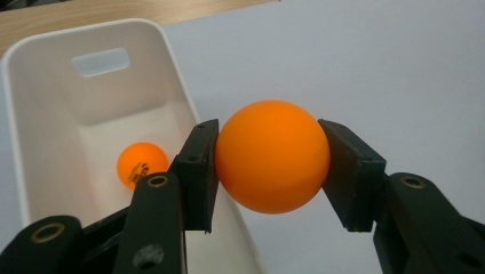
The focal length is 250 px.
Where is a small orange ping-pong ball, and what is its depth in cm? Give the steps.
Location: (142, 160)
Edge pixels: (118, 174), (162, 150)
Size in pixels = √((162 − 118)² + (174 − 150)²) = 50 px
Real size ≈ 3.8 cm
Depth = focal length × real size / size in pixels = 250 × 3.8 / 50 = 19.0 cm
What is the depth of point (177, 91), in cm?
18.9
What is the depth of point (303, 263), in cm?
21.3
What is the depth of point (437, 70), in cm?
33.4
